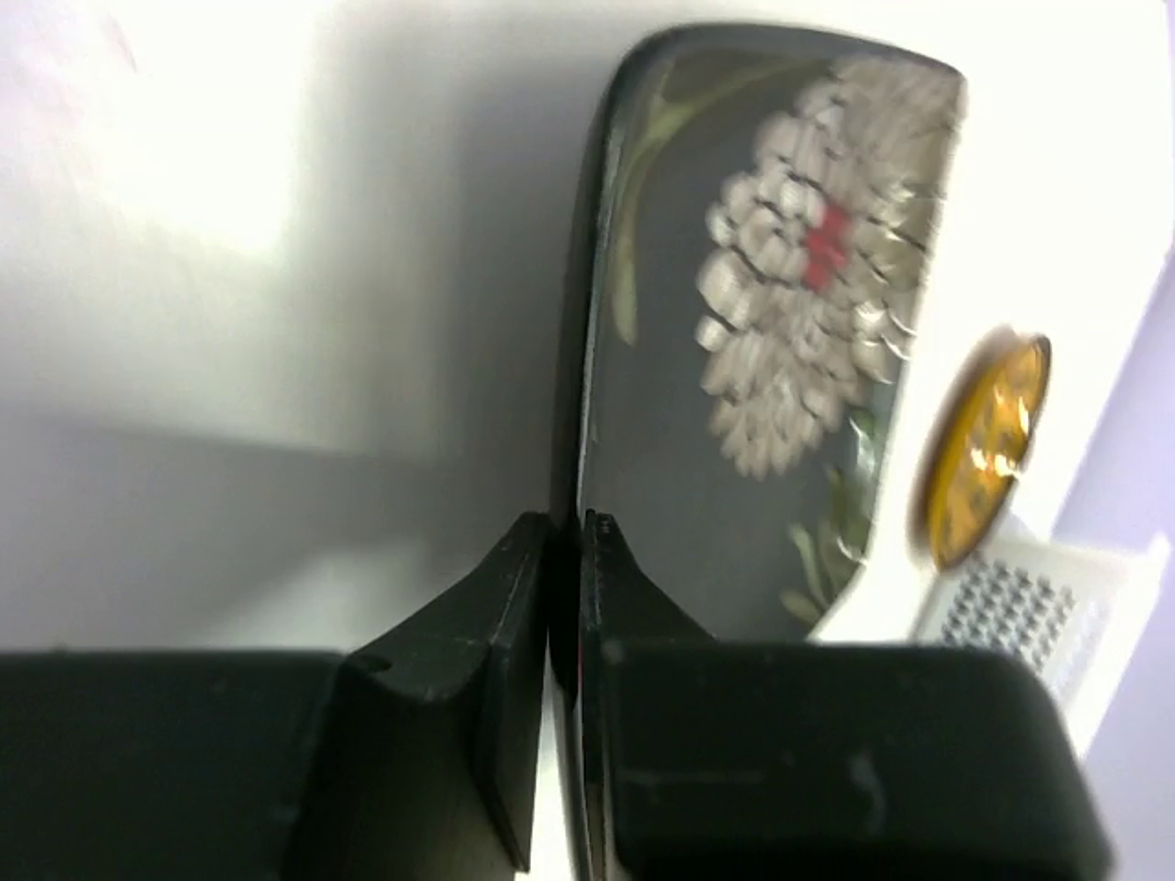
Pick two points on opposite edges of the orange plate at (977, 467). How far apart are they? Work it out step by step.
True size ≈ 13.3 cm
Edges: (944, 567), (1019, 342)
Size in pixels = √((1019 − 944)² + (567 − 342)²) = 237 px
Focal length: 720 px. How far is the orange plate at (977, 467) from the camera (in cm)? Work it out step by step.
Depth = focal length × true size / size in pixels = 720 × 13.3 / 237 = 40.4 cm
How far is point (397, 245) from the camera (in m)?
0.127
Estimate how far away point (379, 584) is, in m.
0.149
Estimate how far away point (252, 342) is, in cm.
11.5
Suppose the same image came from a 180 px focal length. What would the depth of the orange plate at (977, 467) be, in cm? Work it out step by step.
Depth = focal length × true size / size in pixels = 180 × 13.3 / 237 = 10.1 cm
